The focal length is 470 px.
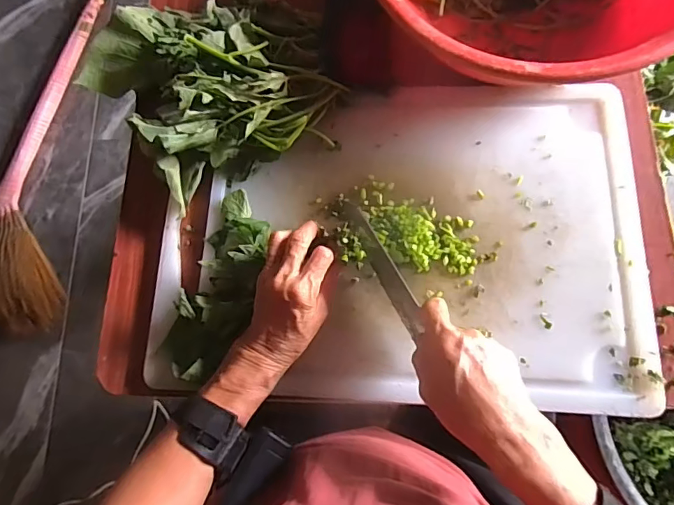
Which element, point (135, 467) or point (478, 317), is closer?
point (135, 467)

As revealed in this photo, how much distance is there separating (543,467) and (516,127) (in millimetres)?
328

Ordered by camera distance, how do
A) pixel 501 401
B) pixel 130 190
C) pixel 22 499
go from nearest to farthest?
1. pixel 501 401
2. pixel 130 190
3. pixel 22 499

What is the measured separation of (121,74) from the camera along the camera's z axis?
1.732 ft

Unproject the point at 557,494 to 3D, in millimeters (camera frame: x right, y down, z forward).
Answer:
(137, 150, 308)

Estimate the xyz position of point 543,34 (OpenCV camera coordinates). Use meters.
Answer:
(0.232, -0.247, 0.511)

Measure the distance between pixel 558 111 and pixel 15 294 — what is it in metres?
0.949

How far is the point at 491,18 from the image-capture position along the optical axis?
526 mm

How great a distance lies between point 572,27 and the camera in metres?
0.532

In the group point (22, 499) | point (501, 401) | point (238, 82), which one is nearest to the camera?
point (501, 401)

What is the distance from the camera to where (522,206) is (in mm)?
473

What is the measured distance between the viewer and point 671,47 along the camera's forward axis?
387 mm

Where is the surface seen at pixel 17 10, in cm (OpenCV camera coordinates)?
(-72.5, -55.0, 99.9)

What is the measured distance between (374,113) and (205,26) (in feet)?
0.688

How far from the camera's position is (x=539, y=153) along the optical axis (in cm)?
48.3

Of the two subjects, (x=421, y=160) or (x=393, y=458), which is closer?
(x=393, y=458)

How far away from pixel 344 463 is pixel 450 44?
1.215 ft

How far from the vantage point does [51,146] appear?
3.131 feet

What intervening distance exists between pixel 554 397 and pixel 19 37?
1.223 m

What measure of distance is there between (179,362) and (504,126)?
0.405 metres

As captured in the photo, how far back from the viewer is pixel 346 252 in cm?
47.2

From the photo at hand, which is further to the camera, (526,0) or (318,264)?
(526,0)

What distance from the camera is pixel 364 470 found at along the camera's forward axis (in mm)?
389
